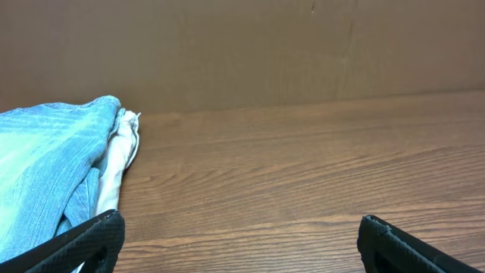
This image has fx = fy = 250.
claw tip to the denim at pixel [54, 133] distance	393 millimetres
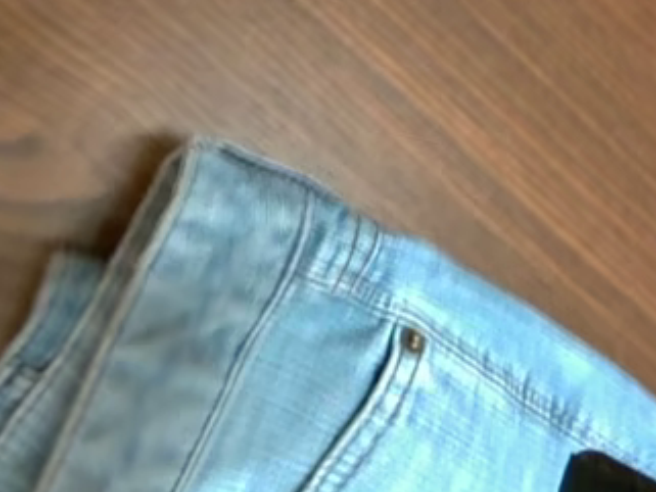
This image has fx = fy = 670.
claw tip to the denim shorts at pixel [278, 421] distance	115 millimetres
